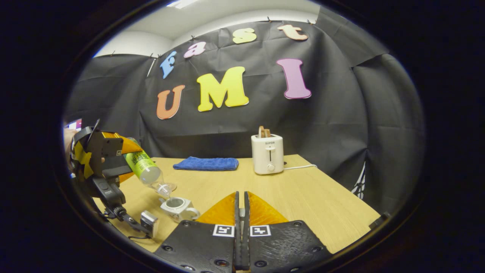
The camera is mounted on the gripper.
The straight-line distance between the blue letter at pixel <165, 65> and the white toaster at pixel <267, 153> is 1.380 m.
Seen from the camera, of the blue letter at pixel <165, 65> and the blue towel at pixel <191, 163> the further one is the blue letter.
